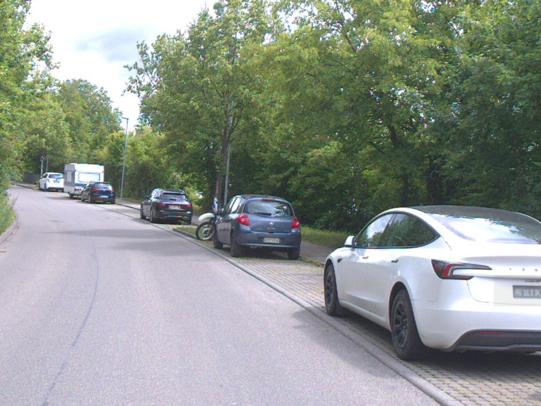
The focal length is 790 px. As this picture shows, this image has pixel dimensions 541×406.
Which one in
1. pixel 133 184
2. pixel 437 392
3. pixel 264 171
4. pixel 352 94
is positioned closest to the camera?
pixel 437 392

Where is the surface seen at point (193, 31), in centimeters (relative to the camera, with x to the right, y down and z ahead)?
(-273, -574, 2788)

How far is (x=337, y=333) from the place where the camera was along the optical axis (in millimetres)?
9304

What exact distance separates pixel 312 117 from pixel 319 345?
12880 mm

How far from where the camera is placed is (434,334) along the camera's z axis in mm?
7316

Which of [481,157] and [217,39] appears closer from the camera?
[481,157]

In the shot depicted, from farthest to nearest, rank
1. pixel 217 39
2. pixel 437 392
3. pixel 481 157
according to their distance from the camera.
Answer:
pixel 217 39, pixel 481 157, pixel 437 392

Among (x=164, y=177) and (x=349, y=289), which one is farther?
(x=164, y=177)

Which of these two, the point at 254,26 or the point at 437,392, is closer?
the point at 437,392

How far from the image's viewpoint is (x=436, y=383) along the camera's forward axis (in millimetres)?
6899

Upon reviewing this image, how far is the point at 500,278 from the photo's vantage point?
7.14 meters

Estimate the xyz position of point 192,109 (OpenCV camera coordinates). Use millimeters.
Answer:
(-2612, -3006, 26648)

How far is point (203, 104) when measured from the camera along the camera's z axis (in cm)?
2710

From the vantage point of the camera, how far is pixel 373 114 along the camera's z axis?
20.9 meters

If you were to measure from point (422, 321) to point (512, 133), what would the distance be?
853 cm

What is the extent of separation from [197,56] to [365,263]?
65.4 ft

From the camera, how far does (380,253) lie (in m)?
8.87

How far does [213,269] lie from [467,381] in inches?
397

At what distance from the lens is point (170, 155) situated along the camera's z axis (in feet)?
151

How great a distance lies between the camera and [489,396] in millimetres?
6396

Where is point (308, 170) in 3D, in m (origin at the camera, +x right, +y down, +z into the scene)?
(1.60, -1.32, 33.54)

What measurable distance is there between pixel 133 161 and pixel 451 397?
55.0 metres

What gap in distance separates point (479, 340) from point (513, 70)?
25.1ft
